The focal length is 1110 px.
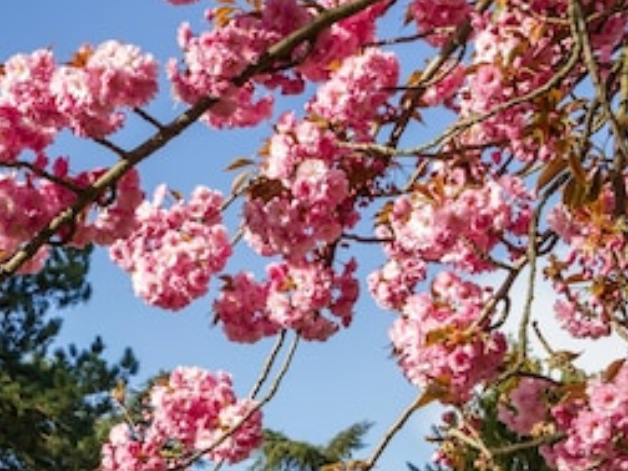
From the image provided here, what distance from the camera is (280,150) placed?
2884 mm

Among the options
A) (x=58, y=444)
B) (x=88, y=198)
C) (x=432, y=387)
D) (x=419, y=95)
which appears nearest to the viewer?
(x=88, y=198)

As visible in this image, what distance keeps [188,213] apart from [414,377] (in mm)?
919

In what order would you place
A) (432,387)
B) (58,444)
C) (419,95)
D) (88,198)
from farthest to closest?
(58,444)
(419,95)
(432,387)
(88,198)

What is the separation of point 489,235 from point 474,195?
0.11m

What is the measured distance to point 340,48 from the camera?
302cm

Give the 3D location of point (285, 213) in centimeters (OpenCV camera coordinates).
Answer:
(-7, -6, 291)

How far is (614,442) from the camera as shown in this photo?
98.4 inches

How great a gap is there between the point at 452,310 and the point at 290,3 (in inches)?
35.2

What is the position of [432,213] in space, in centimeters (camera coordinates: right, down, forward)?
(31, -6, 292)

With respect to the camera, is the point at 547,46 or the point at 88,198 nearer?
the point at 88,198

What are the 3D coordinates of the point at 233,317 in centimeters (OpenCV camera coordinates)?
(-26, 26, 351)

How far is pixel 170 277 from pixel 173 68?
0.75 meters

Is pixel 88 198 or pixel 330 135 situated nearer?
pixel 88 198

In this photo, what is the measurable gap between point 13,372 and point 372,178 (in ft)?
32.4

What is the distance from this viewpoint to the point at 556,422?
284 cm

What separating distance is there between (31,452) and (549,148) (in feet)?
32.8

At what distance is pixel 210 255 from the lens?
3225 millimetres

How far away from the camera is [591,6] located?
3.12 meters

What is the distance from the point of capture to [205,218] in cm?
325

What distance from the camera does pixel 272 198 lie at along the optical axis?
114 inches

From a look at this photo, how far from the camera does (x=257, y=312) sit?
139 inches

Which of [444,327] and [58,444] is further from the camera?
[58,444]
